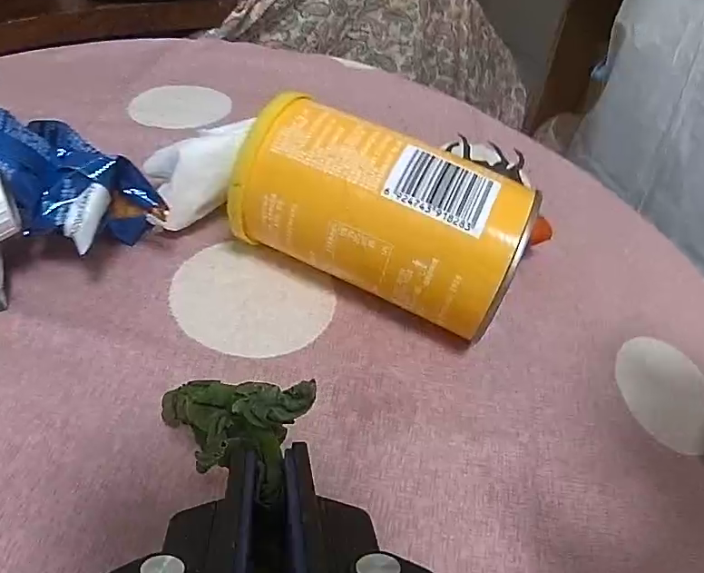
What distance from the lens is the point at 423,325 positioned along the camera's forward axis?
23.6 cm

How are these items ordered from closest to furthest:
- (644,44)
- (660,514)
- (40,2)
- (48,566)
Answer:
1. (48,566)
2. (660,514)
3. (40,2)
4. (644,44)

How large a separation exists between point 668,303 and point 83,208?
0.31 metres

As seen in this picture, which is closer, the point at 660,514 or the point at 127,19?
the point at 660,514

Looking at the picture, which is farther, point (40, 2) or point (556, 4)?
point (556, 4)

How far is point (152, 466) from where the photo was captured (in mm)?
163

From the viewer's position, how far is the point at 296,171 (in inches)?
8.03

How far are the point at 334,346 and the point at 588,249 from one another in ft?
0.60

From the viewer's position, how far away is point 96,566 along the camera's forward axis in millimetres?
134

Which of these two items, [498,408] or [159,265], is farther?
[159,265]

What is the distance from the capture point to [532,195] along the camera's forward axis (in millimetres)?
202

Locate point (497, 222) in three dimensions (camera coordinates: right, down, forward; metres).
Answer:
(0.052, -0.023, 0.193)

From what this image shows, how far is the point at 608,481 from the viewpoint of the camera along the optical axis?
19.4 cm

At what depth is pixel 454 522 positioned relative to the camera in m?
0.17

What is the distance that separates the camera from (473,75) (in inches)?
33.54

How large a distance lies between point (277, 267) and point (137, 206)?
0.07m

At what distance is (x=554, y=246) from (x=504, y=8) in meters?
1.01

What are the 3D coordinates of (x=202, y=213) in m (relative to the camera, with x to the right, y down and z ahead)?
(-0.065, -0.033, 0.239)

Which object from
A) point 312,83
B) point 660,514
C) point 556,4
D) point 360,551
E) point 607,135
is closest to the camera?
point 360,551

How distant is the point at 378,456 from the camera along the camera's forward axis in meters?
0.18

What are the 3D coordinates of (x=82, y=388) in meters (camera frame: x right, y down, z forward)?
(-0.095, 0.036, 0.178)

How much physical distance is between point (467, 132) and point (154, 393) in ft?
1.00

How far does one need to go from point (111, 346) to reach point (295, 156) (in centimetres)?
10.0
